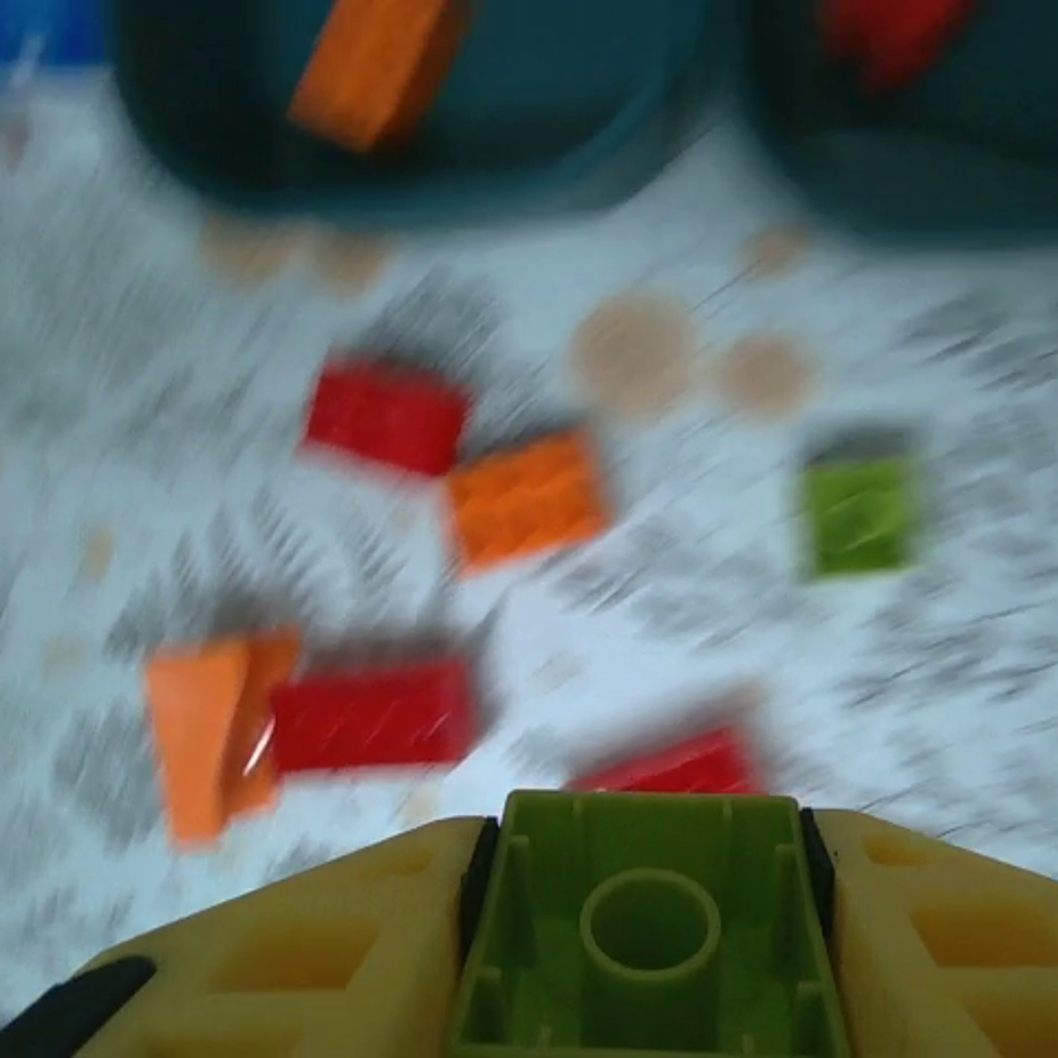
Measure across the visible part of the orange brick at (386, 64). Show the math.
Physical span ≈ 3.8 cm
Endpoints: (320, 36), (439, 87)
Apparent span = √((439 - 320)² + (87 - 36)²) = 129 px
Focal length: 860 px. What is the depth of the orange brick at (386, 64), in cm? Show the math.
Depth = focal length · physical span / apparent span = 860 · 3.8 / 129 = 25.3 cm
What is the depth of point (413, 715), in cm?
26.9
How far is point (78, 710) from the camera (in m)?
0.321
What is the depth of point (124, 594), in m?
0.314
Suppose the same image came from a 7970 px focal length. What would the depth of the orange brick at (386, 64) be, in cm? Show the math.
Depth = focal length · physical span / apparent span = 7970 · 3.8 / 129 = 234.8 cm
